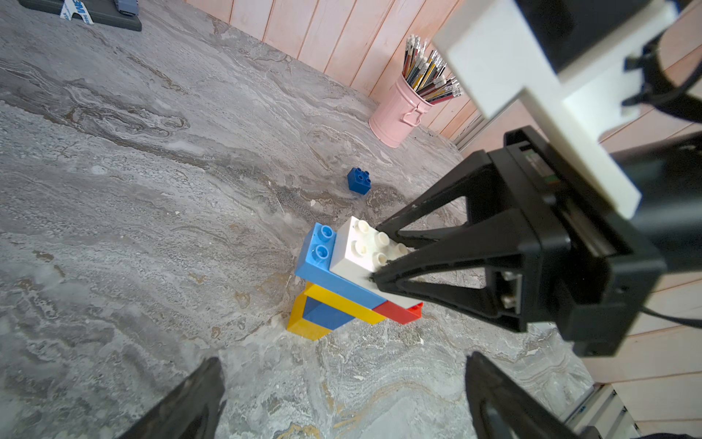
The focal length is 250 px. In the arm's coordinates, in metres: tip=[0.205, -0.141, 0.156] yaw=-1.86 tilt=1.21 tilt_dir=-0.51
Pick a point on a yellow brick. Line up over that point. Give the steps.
Yellow brick: at (315, 291)
Going straight down, the gripper lands at: (251, 401)
Gap right in the picture: about 0.007 m
Gap up in the picture: about 0.048 m
Picture right, in the arm's axes = (cos(yaw), sin(yaw)) = (cos(-1.86), sin(-1.86)) = (-0.285, -0.958)
Picture up, in the arm's axes = (-sin(yaw), cos(yaw)) = (0.958, -0.285)
Move = gap right * picture right + gap up * picture up = 0.007 * (-0.285, -0.958) + 0.048 * (0.958, -0.285) = (0.044, -0.020) m
Target = tip + move = (0.205, -0.141) + (0.044, -0.020) = (0.249, -0.161) m
Distance to move = sqrt(0.044^2 + (-0.020)^2) = 0.048 m
Lined up already (within 0.02 m)? 0.048 >= 0.02, so no
